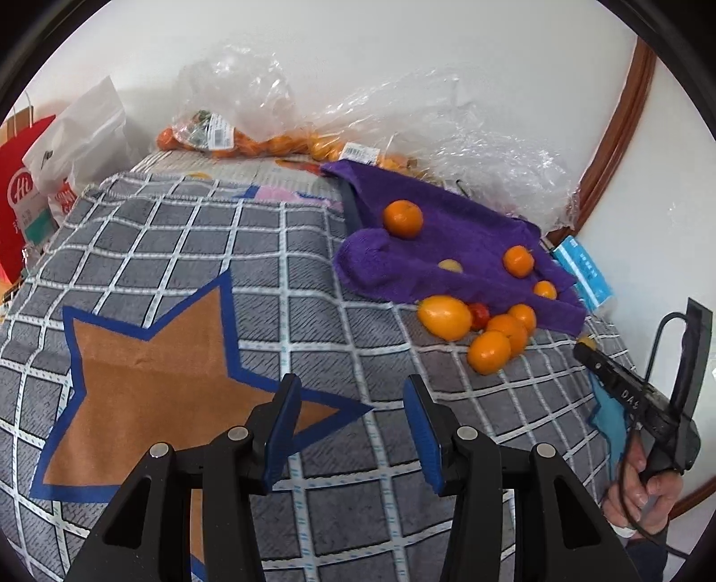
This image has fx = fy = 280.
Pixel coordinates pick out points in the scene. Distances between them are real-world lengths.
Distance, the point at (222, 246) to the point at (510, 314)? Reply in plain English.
Around 25.1 centimetres.

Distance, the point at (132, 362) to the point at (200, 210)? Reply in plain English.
Around 15.9 centimetres.

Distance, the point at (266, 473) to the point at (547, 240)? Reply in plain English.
Around 80.2 centimetres.

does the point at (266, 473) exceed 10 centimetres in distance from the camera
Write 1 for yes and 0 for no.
0

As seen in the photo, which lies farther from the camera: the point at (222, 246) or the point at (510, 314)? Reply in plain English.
The point at (510, 314) is deeper.

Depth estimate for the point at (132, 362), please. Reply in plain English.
It's about 10.9 centimetres away.

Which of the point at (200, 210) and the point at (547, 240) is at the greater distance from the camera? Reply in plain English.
The point at (547, 240) is further away.

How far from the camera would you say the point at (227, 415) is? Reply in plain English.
The depth is 11.4 centimetres.

